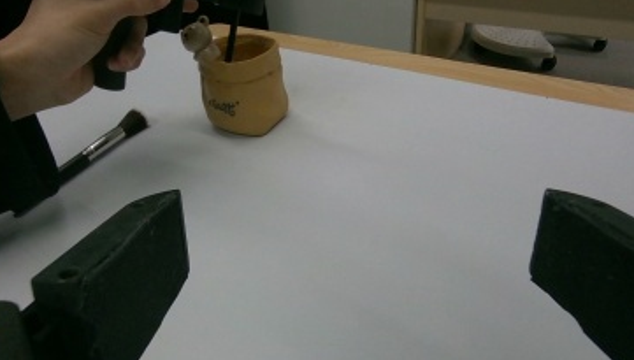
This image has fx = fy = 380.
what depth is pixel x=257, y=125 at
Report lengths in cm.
roughly 36.5 cm
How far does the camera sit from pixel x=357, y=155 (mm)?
roughly 337 mm
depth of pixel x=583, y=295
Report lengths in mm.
roughly 76 mm
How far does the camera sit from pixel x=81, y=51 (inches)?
roughly 10.6 in
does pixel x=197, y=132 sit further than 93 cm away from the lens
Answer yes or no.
no
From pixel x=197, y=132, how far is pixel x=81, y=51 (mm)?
roughly 138 mm
